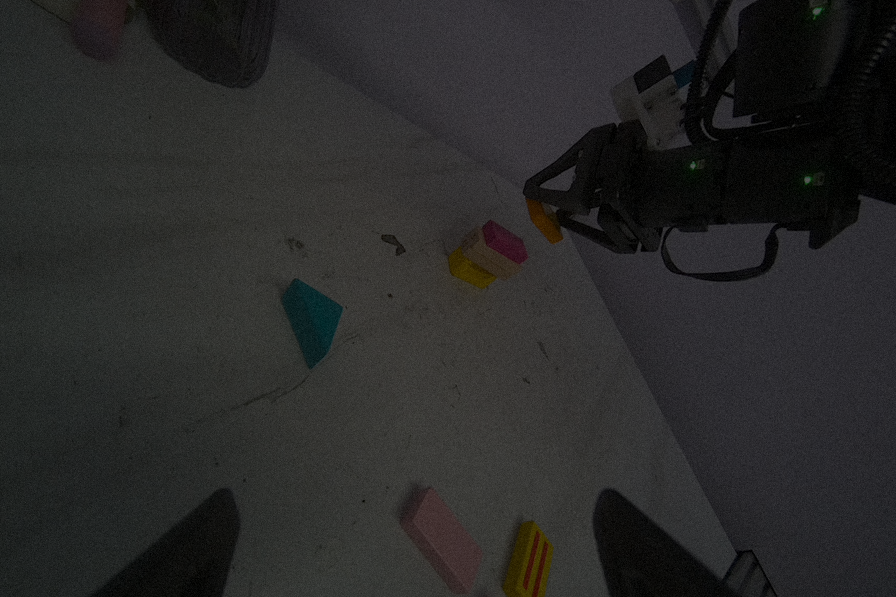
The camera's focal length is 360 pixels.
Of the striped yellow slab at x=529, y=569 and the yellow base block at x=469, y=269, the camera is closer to the striped yellow slab.
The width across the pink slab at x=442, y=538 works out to 33 mm.
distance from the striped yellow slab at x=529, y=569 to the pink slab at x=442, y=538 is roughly 90 mm
